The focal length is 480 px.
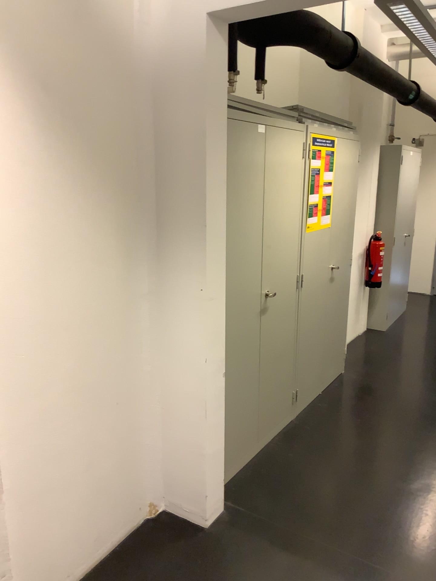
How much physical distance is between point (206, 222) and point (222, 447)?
1.20 m

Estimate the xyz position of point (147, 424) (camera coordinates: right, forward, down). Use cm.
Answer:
(-33, 229, 66)

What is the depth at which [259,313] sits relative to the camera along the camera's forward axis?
8.85ft

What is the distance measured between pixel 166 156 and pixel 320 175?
59.7 inches

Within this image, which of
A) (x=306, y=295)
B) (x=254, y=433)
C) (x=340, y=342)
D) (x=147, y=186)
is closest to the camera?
(x=147, y=186)

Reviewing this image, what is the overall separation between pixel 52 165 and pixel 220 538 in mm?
1738

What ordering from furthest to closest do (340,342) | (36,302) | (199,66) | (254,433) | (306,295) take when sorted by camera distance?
(340,342)
(306,295)
(254,433)
(199,66)
(36,302)

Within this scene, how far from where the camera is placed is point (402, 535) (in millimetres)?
2195

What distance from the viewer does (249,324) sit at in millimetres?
2629

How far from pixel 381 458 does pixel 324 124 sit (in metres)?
2.11

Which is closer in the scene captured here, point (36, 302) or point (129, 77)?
point (36, 302)

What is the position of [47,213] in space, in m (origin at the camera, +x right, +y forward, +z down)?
(-0.57, 1.63, -0.24)

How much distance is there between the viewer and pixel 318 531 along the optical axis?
7.27 feet

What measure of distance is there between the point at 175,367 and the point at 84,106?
1142 mm

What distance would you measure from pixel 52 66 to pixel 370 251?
157 inches

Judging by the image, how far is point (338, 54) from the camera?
98.0 inches

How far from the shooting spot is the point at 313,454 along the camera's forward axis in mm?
2850

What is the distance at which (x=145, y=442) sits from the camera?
89.8 inches

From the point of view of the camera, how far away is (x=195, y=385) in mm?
2129

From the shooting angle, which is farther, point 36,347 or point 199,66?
point 199,66

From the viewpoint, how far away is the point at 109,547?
212 cm

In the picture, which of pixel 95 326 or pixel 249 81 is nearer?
pixel 95 326

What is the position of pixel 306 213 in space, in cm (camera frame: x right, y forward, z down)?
(57, 309, -45)
